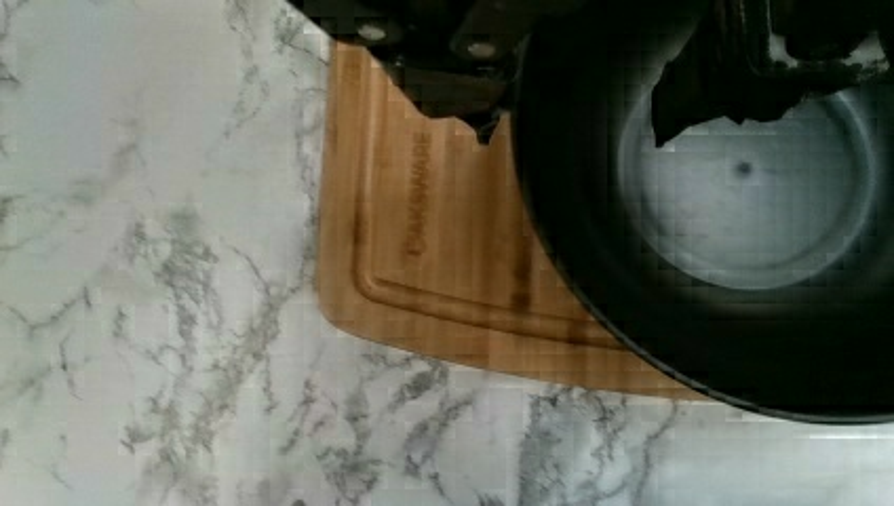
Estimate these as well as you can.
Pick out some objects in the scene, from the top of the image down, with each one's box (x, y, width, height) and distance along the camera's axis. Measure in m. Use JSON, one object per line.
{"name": "black pot", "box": [514, 0, 380, 424], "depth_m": 0.242}
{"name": "wooden cutting board", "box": [316, 44, 386, 354], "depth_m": 0.254}

